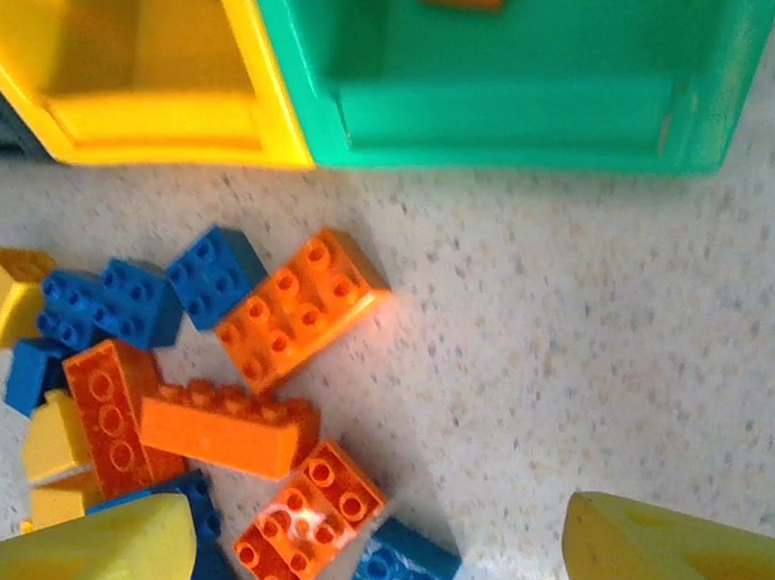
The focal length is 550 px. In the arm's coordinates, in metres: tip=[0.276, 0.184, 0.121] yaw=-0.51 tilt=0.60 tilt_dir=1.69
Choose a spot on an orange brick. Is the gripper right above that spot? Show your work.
Orange brick: at (307, 522)
Spot straight below the gripper: (492, 416)
Gap right in the picture ≈ -0.066 m
Gap up in the picture ≈ -0.040 m
Picture right, in the arm's axes = (cos(yaw), sin(yaw)) = (cos(-0.51), sin(-0.51)) = (0.873, -0.488)
Picture up, in the arm's axes = (-sin(yaw), cos(yaw)) = (0.488, 0.873)
Move = gap right * picture right + gap up * picture up = -0.066 * (0.873, -0.488) + (-0.040) * (0.488, 0.873) = (-0.077, -0.003) m
New position = tip + move = (0.276, 0.184) + (-0.077, -0.003) = (0.199, 0.181) m
Length of the move = sqrt((-0.077)^2 + (-0.003)^2) = 0.077 m
Lined up (within 0.02 m)? 0.077 >= 0.02, so no
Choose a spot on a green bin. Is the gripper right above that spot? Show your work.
Green bin: at (508, 113)
Spot straight below the gripper: (492, 416)
Gap right in the picture ≈ 0.013 m
Gap up in the picture ≈ 0.092 m
Picture right, in the arm's axes = (cos(yaw), sin(yaw)) = (cos(-0.51), sin(-0.51)) = (0.873, -0.488)
Picture up, in the arm's axes = (-sin(yaw), cos(yaw)) = (0.488, 0.873)
Move = gap right * picture right + gap up * picture up = 0.013 * (0.873, -0.488) + 0.092 * (0.488, 0.873) = (0.056, 0.074) m
New position = tip + move = (0.276, 0.184) + (0.056, 0.074) = (0.332, 0.258) m
Length of the move = sqrt(0.056^2 + 0.074^2) = 0.093 m
Lined up (within 0.02 m)? 0.093 >= 0.02, so no
